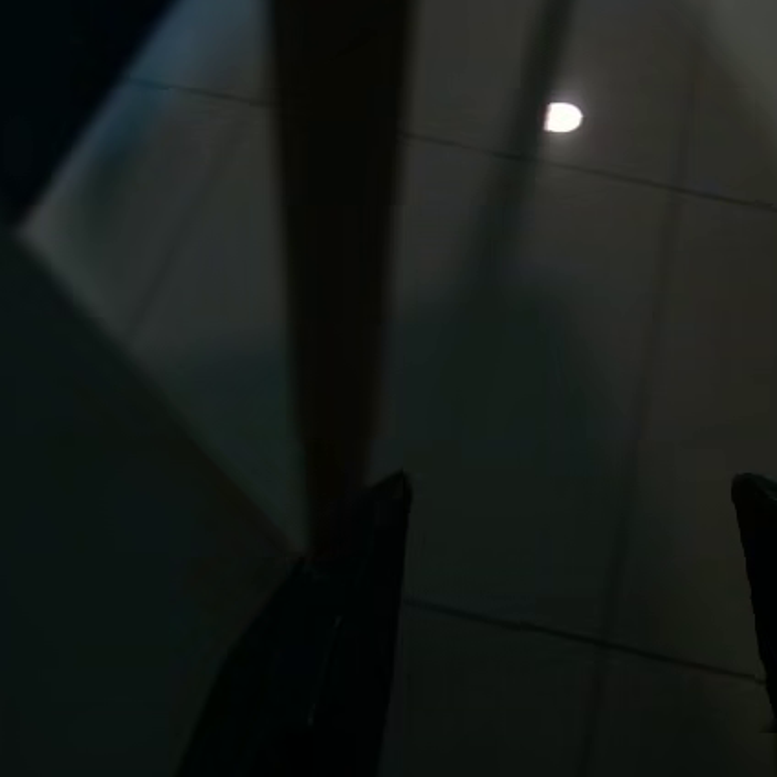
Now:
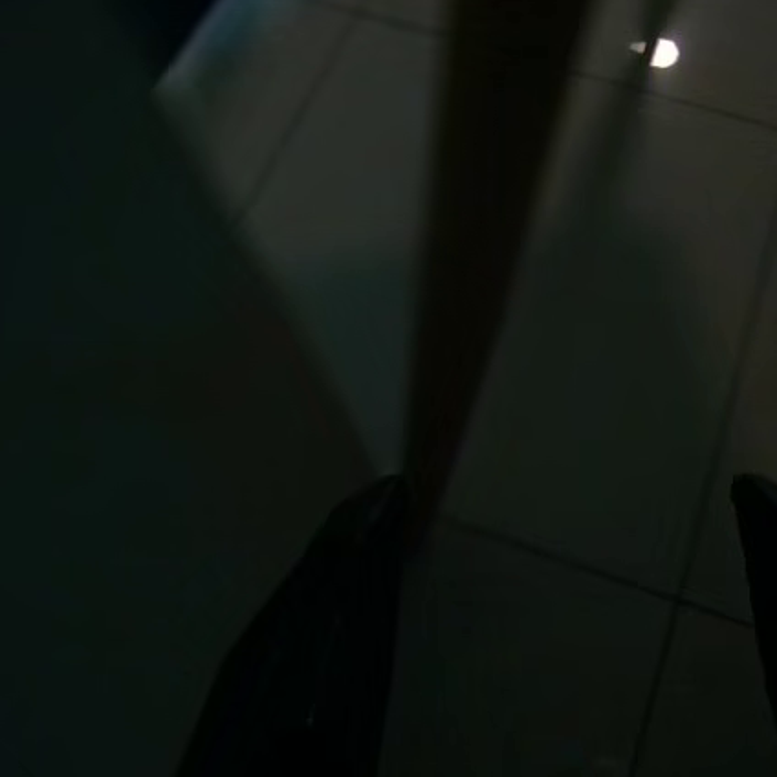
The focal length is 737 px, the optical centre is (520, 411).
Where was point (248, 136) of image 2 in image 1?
[144, 227]
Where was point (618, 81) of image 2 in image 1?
[501, 153]
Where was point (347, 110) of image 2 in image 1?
[243, 196]
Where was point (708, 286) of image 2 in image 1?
[606, 336]
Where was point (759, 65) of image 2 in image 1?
[633, 129]
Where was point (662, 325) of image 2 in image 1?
[565, 376]
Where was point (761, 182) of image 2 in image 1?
[646, 235]
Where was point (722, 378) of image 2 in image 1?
[628, 422]
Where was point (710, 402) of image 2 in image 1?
[618, 446]
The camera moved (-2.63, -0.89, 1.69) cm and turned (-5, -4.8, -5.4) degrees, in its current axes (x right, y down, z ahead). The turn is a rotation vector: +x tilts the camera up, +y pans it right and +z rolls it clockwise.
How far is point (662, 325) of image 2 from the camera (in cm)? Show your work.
In image 1: (565, 376)
Lens distortion: small
With the camera's turn undone = (565, 376) rotated by (5, 4.8, 5.4) degrees = (634, 318)
Parallax in x = 634 - 662 = -28 px
Pixels from centre = 634 - 520 = 114 px
Depth = (focal length · move right - pixels from centre · move ahead) / parallax = (737 · (-2.63) - 114 · 1.69) / (-28) = (-1938.31 - 192.66) / (-28) = -2130.97 / (-28) = 76.1 cm
